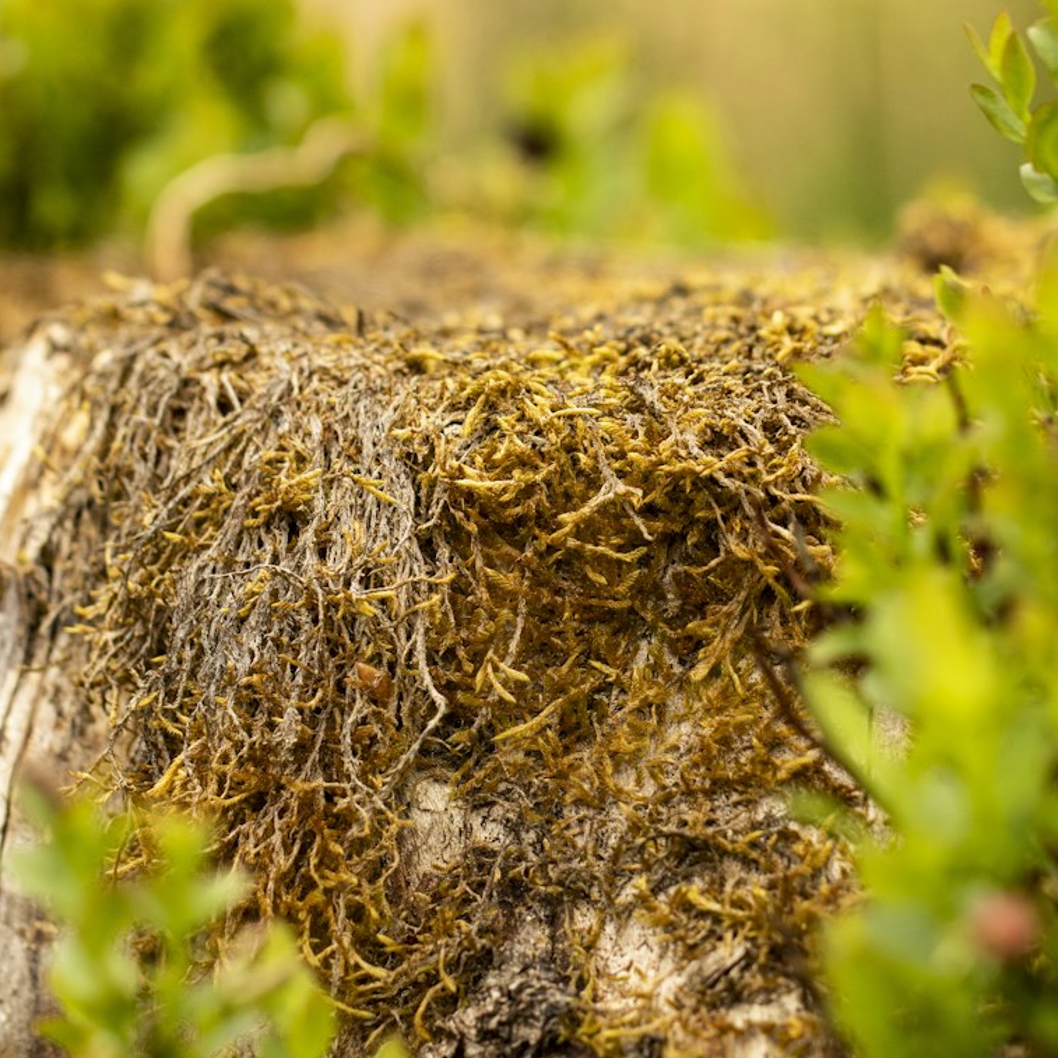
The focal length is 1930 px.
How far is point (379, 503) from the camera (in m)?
0.339
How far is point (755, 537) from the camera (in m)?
0.320
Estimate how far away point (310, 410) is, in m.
0.353
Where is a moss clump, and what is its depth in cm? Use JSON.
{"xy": [461, 628], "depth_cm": 33.2}
